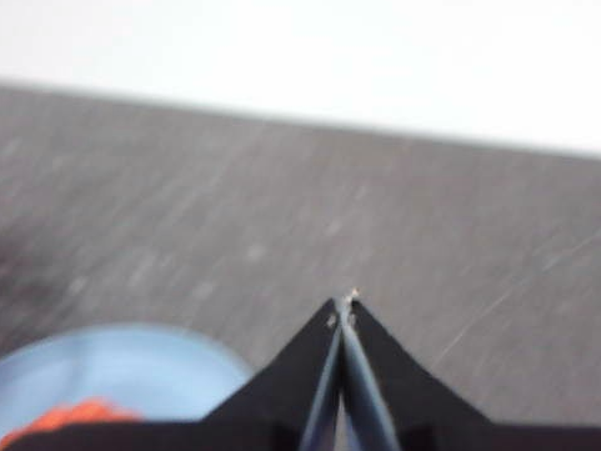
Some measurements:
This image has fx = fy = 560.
**Let me know the depth of the blue plate seen at (120, 376). Give it in cm. Number only.**
38.0

**Checking: how far is pixel (195, 166) from my camera right now? Give it in cm. Number only.**
66.3

**What's the range from the camera to pixel (61, 389)? Give it in cm. Number only.**
37.1

**distance camera pixel (309, 78)
Give it in cm. Number only.**
77.4

**How far away from the viewer does pixel (581, 291) sit? Give it in cm. Number only.**
47.1

**Need the closer of pixel (258, 80) and pixel (190, 362) to the camera.**
pixel (190, 362)

**How far back from the lens is pixel (118, 234)? Give it in cm. Number only.**
53.4

